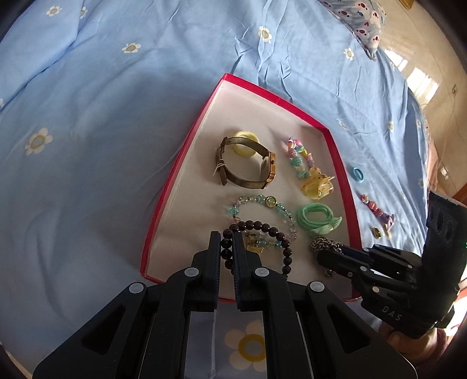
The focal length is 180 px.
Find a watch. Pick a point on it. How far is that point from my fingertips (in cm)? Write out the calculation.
Where the fingertips would meet: pixel (224, 238), depth ≈ 13.1 cm
Watch: pixel (268, 166), depth ≈ 17.2 cm
Forward = object depth - fingertip depth = 17.2 - 13.1 = 4.1 cm
Right of the fingertips ≈ 4.3 cm
Down from the fingertips ≈ -6.0 cm
Total distance = √(forward² + right² + down²) = √(4.1² + 4.3² + (-6.0)²) = 8.4 cm
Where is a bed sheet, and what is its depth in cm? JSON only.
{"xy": [106, 86], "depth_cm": 20.4}
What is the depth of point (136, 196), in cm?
14.0
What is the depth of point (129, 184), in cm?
14.4
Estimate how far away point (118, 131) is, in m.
0.171
